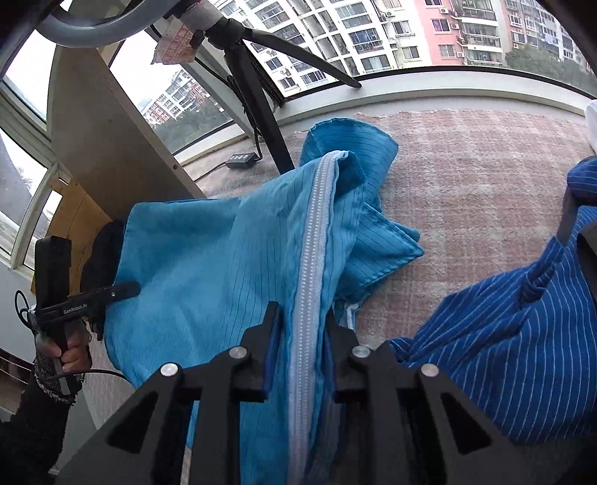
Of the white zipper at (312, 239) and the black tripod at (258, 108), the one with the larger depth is the black tripod.
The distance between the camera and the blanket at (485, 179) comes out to 136mm.
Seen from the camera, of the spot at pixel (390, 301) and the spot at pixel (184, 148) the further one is the spot at pixel (184, 148).
